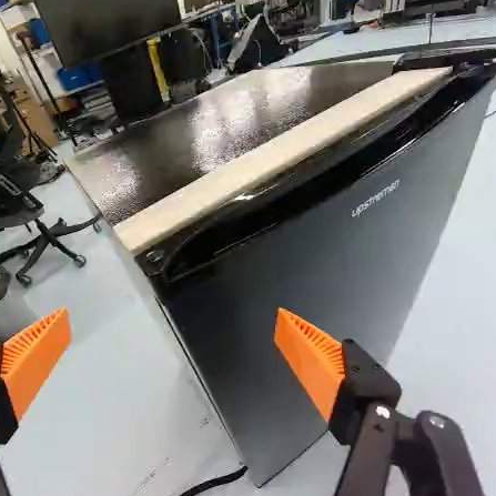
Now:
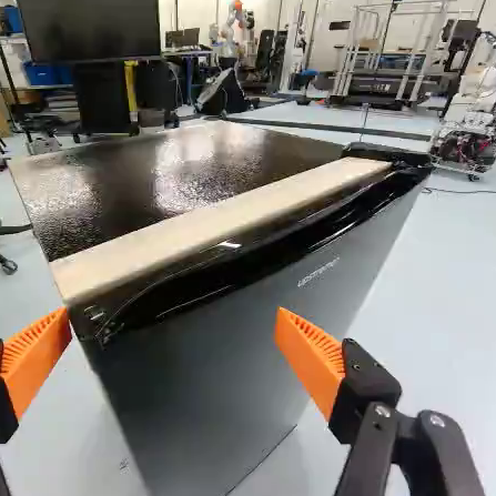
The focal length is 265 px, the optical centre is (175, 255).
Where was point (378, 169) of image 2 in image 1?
[436, 77]
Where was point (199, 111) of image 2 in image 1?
[231, 72]
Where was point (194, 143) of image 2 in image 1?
[228, 100]
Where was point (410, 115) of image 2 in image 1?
[487, 16]
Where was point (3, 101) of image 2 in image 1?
[47, 113]
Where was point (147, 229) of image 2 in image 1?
[191, 185]
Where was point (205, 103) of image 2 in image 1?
[237, 61]
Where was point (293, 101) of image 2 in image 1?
[339, 32]
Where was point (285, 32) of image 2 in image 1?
out of view
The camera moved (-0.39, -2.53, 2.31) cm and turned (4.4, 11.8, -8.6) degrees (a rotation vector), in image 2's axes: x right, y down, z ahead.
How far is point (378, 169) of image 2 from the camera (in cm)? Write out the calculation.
Match in image 1: (436, 77)
Lens distortion: too large to triangulate
Depth ~ 33.0 cm
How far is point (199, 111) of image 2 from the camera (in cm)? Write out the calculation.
Match in image 1: (231, 72)
Lens distortion: small
Corrected for the turn = (231, 72) rotated by (-4.4, -11.8, 8.6) degrees = (198, 111)
Parallax in x = 198 - 199 = -1 px, too small to triangulate
Depth ~ 514.9 cm
